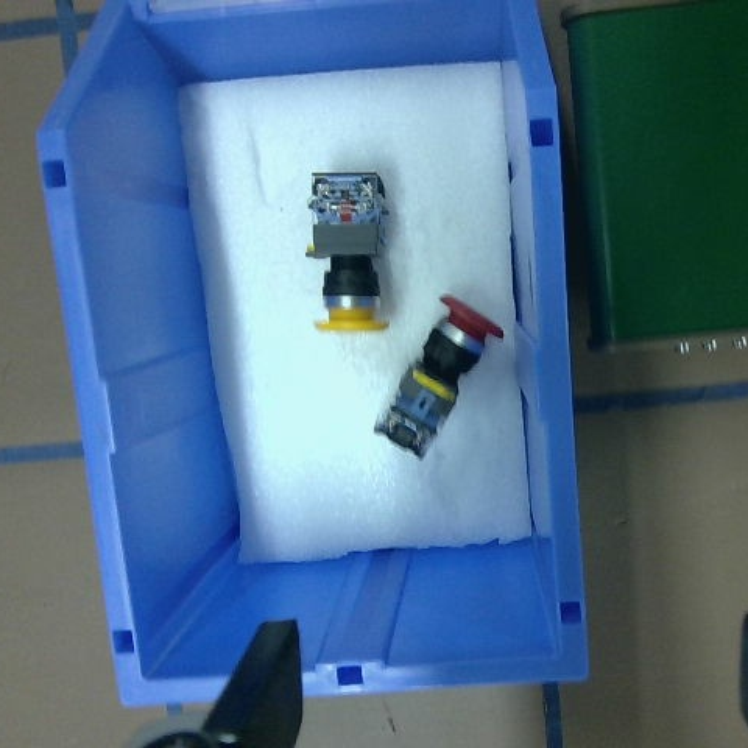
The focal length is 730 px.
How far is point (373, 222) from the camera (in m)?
0.372
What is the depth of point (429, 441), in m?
0.381
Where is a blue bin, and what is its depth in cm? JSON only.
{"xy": [480, 614], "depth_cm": 34.9}
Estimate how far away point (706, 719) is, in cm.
47.7
